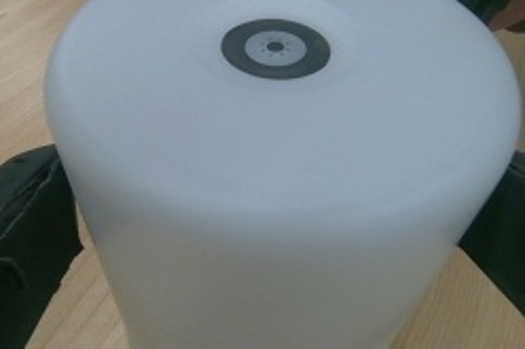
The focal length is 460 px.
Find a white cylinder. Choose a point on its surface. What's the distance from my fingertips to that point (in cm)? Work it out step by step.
Where the fingertips would meet: pixel (257, 170), depth ≈ 11.4 cm
White cylinder: pixel (284, 96), depth ≈ 6.5 cm
Ahead = object depth - fingertip depth = 6.5 - 11.4 = -4.9 cm
Right of the fingertips ≈ 0.0 cm
Down from the fingertips ≈ -1.4 cm
Distance = √(ahead² + right² + down²) = √((-4.9)² + 0.0² + (-1.4)²) = 5.1 cm
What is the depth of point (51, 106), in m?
0.07
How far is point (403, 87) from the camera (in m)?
0.07
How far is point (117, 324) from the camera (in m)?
0.17
